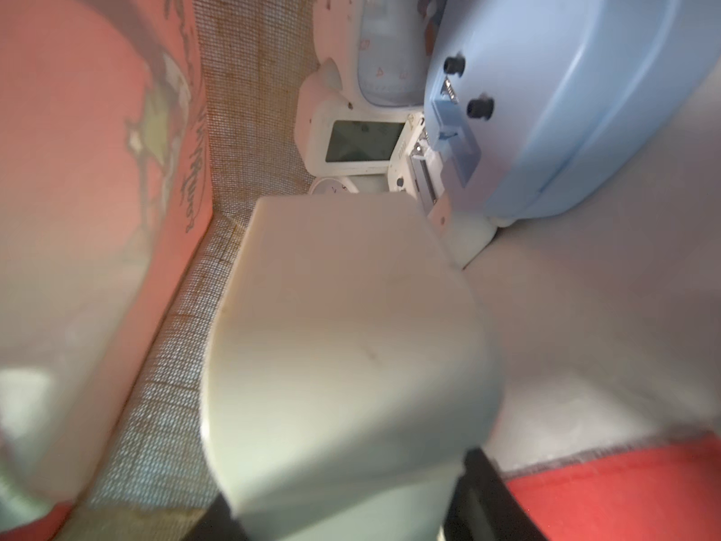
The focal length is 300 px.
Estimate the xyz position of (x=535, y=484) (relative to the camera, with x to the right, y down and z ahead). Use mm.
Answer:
(72, 82, 130)

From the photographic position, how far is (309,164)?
0.195 meters

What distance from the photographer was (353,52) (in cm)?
13.6

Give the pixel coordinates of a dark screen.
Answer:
(361, 140)

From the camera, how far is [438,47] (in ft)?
0.422

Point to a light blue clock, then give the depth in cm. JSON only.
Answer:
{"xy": [577, 107], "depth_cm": 7.6}

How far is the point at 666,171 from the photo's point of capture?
0.084m

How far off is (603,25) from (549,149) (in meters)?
0.028

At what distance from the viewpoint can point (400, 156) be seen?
0.695ft

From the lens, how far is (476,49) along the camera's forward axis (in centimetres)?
10.3

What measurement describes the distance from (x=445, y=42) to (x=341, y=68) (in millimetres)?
50

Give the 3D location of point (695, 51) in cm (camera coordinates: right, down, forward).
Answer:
(7.6, -4.6, 7.0)

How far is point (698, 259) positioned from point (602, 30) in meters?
0.057

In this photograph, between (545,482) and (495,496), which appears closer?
(495,496)

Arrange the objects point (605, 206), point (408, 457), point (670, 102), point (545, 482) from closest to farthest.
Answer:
point (408, 457)
point (670, 102)
point (605, 206)
point (545, 482)

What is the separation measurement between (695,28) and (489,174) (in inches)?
1.98

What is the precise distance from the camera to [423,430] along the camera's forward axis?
2.12 inches

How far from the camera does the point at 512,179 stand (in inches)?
3.78

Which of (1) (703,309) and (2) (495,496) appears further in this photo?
(1) (703,309)
